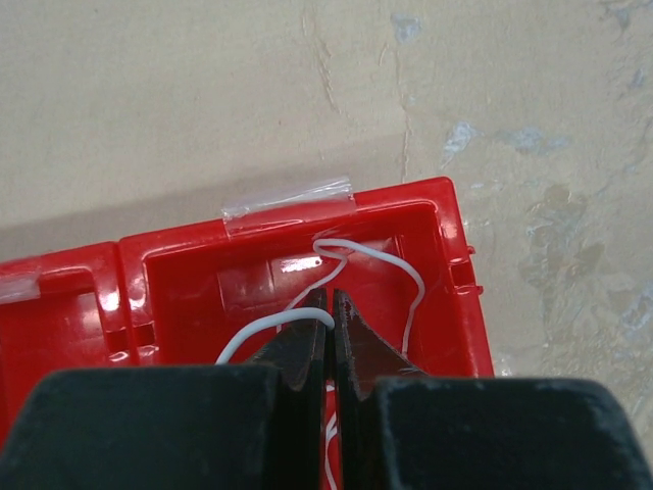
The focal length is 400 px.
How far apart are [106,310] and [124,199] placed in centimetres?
10.3

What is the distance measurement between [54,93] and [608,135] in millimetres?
312

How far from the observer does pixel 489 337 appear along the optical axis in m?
0.22

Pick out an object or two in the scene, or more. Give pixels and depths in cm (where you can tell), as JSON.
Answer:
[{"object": "tray floor", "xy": [449, 219], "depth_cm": 14.0}, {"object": "white cable", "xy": [264, 322]}]

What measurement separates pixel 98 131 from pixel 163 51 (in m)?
0.06

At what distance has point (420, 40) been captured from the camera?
0.23 meters

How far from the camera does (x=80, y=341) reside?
0.21 m

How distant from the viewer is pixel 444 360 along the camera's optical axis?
16.4cm

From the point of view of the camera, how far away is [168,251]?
13.7 centimetres

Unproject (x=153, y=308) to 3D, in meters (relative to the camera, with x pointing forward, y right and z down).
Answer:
(0.138, -0.063, 0.020)

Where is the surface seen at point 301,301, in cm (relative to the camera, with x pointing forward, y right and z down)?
(21.3, -1.8, 2.7)

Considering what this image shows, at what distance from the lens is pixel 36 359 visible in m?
0.21

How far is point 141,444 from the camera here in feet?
0.10

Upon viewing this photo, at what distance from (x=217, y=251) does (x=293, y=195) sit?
0.03 meters

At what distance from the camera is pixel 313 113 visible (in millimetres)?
222

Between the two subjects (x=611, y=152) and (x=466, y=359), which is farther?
(x=611, y=152)

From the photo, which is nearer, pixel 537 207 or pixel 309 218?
pixel 309 218
